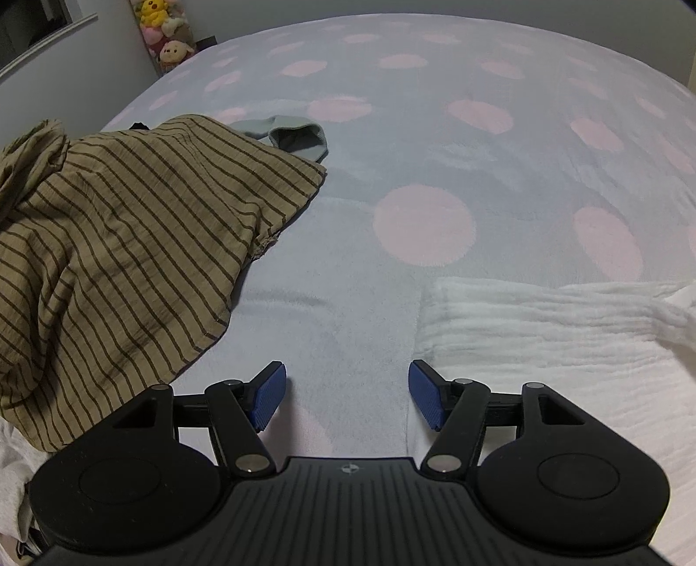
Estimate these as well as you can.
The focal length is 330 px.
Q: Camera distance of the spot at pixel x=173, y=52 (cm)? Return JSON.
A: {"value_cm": 134.8}
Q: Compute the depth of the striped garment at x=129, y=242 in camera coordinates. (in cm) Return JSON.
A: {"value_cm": 18.5}
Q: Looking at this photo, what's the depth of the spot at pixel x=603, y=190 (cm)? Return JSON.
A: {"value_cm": 21.5}
